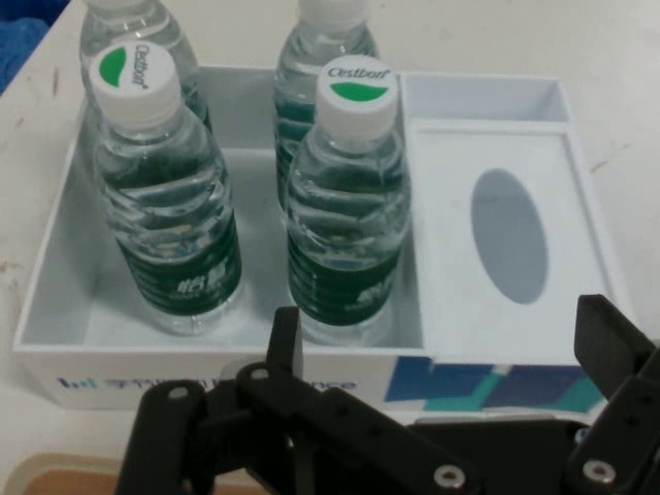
**Question:** How far off is the box wall located at (63,278) from whoever took this picture (centimetres)? Reply in plain English.
**Answer:** From the viewpoint of this photo, the box wall located at (63,278) is 33.8 cm away.

**Question:** Between the point at (356,203) and the point at (603,318), which is at greater depth? Reply in plain English.
**Answer:** Measured from the camera, the farther of the point at (356,203) and the point at (603,318) is the point at (356,203).

**Question:** What is the depth value of the point at (599,46) (centimetres)? Reply in plain English.
**Answer:** The z-distance from the camera to the point at (599,46) is 55.3 cm.

**Question:** please estimate depth for the point at (430,333)
I need it in centimetres. Reply in plain English.
**Answer:** The point at (430,333) appears at a camera distance of 30.1 cm.

**Question:** Measure how much further back the point at (150,126) is relative to the point at (132,454). I need it in centimetres. Reply in plain English.
**Answer:** Relative to the point at (132,454), the point at (150,126) is further back by 13.2 cm.

